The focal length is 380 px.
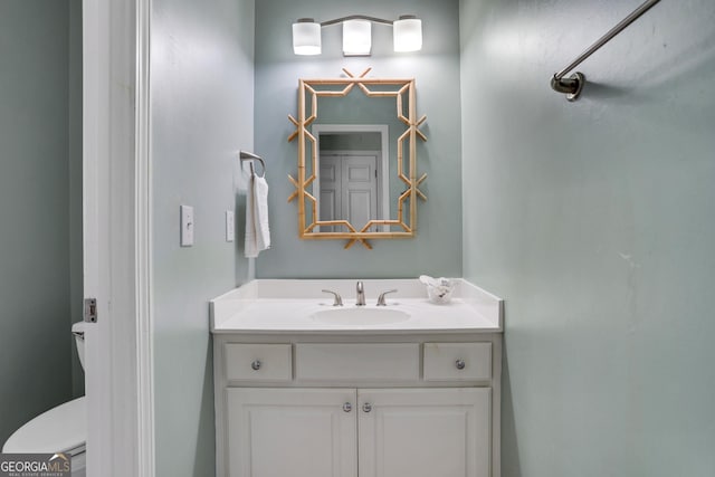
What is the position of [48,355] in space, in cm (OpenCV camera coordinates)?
(-140, 53, 171)

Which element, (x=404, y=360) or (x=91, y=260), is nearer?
(x=91, y=260)

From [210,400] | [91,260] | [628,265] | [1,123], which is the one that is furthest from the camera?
[1,123]

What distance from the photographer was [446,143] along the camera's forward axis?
1.90m

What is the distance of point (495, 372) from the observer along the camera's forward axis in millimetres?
1344

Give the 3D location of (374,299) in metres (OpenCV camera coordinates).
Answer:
(0.09, 0.30, 1.85)

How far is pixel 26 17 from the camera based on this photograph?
5.31 ft

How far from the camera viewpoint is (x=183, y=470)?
1115 millimetres

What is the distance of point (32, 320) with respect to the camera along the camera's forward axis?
1.65m

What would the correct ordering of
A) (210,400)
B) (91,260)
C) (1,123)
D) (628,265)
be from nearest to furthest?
(628,265) → (91,260) → (210,400) → (1,123)

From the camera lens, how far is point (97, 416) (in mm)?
875

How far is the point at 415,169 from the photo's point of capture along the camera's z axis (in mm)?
1878

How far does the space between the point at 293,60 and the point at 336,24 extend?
0.93 feet

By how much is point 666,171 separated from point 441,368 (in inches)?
37.8

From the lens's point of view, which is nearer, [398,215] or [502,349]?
[502,349]

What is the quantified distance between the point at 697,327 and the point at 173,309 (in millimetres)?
1131

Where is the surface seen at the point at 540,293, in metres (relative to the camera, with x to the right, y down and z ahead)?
(0.49, 0.15, 1.02)

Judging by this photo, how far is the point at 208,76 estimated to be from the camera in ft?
4.31

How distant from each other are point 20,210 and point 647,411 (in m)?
2.20

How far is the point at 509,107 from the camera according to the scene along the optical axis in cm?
122

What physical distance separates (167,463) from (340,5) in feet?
6.66

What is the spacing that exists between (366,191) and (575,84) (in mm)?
1160

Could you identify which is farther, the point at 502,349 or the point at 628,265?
the point at 502,349
